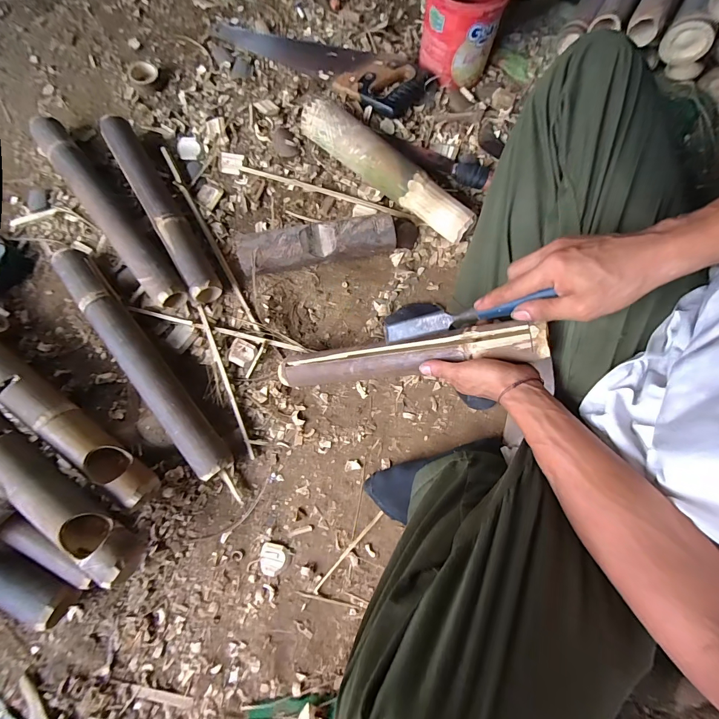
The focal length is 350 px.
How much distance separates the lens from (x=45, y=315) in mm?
624

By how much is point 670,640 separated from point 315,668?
0.51 metres

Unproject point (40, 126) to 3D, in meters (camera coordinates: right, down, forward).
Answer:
(-0.575, -0.419, 0.628)

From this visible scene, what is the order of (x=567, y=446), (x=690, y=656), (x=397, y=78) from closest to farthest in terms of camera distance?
1. (x=690, y=656)
2. (x=567, y=446)
3. (x=397, y=78)

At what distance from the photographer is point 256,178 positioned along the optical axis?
0.67 m

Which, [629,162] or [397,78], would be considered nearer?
[629,162]

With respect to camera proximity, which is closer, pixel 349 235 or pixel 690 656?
pixel 690 656

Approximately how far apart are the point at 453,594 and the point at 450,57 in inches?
32.40

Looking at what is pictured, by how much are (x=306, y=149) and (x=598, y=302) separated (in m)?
0.61

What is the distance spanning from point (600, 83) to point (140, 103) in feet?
2.62

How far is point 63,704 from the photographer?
19.98 inches

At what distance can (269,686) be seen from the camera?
0.54 metres

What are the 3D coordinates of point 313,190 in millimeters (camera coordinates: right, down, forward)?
(-89, -324, 668)

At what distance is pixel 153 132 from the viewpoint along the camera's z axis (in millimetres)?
681

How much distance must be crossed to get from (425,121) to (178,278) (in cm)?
55.4

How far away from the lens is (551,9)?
2.370ft

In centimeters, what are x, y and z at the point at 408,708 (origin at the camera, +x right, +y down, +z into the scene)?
(2.8, 19.8, 19.8)

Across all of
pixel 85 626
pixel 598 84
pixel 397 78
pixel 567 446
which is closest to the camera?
pixel 567 446

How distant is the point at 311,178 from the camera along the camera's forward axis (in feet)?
2.20

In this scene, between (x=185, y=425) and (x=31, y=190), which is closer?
(x=185, y=425)

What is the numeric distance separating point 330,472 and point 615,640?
1.336 ft

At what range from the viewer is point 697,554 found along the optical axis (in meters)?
0.24

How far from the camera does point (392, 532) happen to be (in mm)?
573
